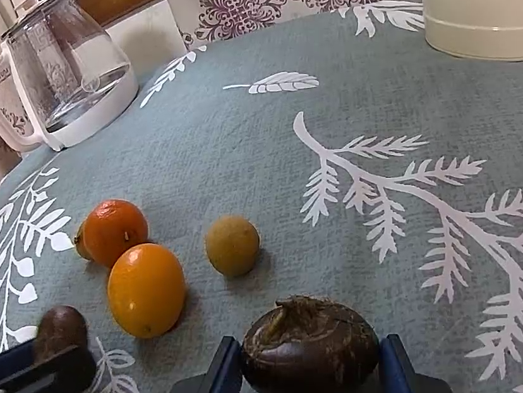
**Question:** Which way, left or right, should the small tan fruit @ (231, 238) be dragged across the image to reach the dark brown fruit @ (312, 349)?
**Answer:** right

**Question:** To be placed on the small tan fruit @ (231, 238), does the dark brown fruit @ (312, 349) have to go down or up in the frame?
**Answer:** up

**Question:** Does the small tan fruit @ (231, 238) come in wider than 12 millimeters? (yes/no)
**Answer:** yes

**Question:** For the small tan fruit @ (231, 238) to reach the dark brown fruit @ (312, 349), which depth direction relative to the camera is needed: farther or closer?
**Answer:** closer

